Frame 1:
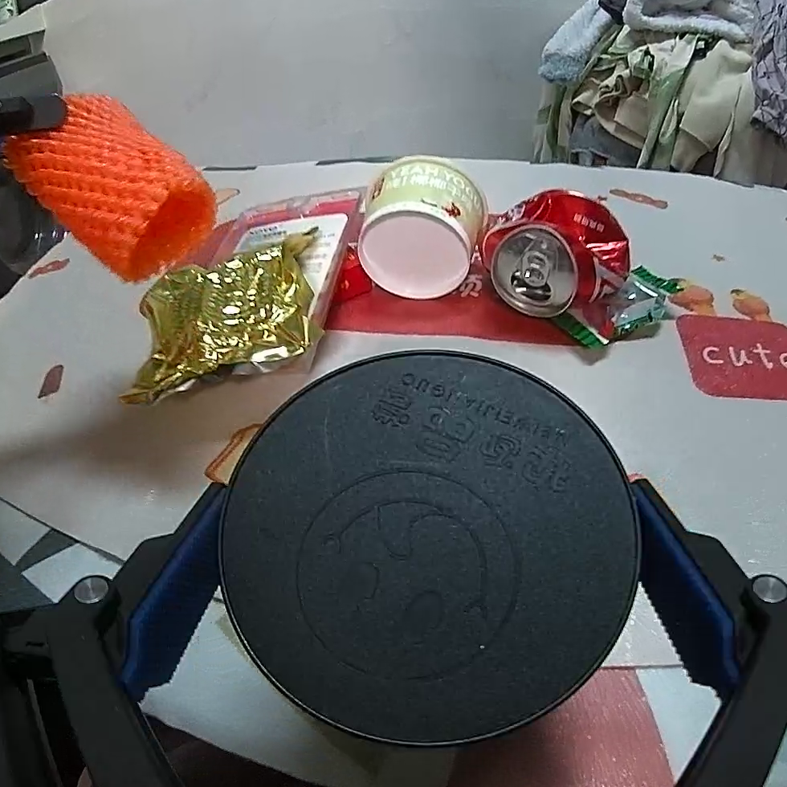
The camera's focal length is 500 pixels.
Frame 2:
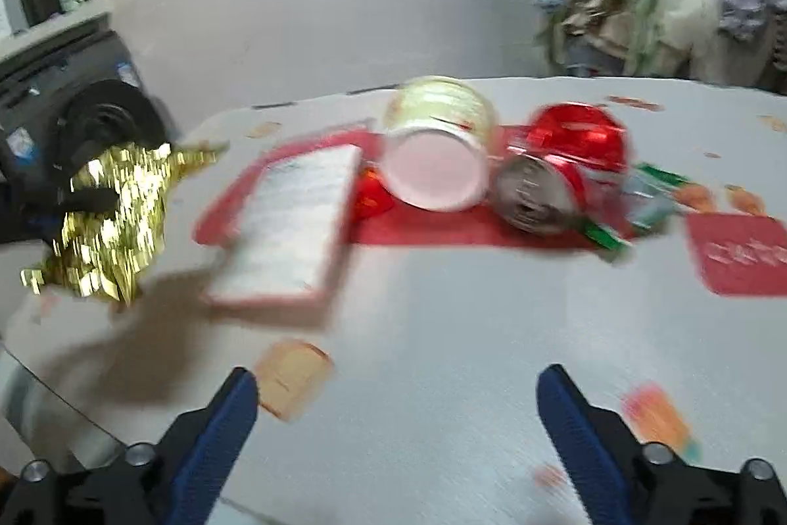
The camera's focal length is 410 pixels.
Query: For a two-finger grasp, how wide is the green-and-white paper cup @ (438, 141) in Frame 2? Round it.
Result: 7 centimetres
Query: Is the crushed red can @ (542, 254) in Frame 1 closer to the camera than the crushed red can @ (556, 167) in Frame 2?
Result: no
